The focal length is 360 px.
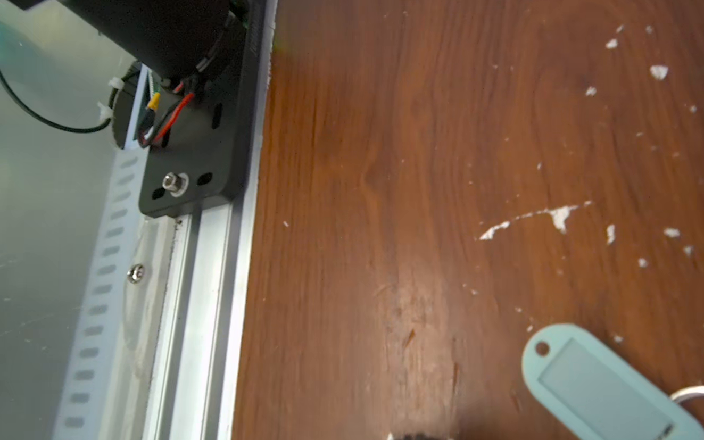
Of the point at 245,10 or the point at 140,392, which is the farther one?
the point at 245,10

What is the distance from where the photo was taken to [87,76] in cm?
33.1

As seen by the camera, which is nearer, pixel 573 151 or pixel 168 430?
pixel 573 151

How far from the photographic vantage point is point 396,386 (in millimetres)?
117

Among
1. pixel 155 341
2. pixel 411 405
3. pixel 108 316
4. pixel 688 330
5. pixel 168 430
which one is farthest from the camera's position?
pixel 108 316

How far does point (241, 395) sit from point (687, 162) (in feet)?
0.571

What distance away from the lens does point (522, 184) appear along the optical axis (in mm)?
118

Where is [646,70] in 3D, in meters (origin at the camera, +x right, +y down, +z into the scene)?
(0.096, -0.045, 0.110)

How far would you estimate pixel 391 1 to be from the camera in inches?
7.08

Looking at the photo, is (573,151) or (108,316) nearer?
(573,151)

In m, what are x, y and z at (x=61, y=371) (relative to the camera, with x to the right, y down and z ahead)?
(-0.162, 0.081, 0.218)

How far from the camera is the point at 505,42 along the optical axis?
14.1 cm

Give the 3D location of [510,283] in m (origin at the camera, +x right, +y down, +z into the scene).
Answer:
(0.052, 0.019, 0.109)

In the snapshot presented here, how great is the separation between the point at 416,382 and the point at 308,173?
99 millimetres

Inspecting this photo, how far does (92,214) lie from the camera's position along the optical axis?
0.842 ft

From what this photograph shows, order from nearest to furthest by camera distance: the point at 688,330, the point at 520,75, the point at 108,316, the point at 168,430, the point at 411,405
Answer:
1. the point at 688,330
2. the point at 411,405
3. the point at 520,75
4. the point at 168,430
5. the point at 108,316

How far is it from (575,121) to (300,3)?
0.536ft

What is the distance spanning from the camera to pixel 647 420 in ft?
0.260

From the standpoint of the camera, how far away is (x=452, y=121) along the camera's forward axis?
0.141 meters

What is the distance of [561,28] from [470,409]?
5.13 inches

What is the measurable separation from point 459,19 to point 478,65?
26 mm

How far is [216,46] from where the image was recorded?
216mm

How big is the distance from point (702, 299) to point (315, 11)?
0.677 feet
